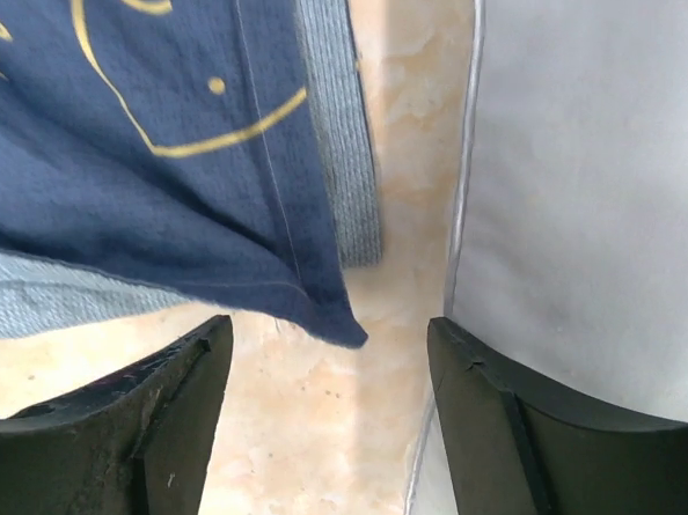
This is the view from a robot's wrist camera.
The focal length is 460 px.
How far off is pixel 568,104 from whoever took this picture? A rough figure will do.
=> 194 mm
Tell me the distance from the camera to pixel 67,401. A rough figure will do.
=> 80 mm
For this photo, is pixel 331,381 or pixel 520,67 closer to the camera?
=> pixel 520,67
depth from camera for pixel 97,96
A rough figure will do.
=> 201 mm
Checking: how far is pixel 170,156 from pixel 568,104? A rough figure will do.
=> 177 mm
How far is pixel 331,381 from pixel 67,401? A rough figure will do.
=> 176 mm
Say the depth of pixel 253,360. A rough figure will do.
=> 242 mm
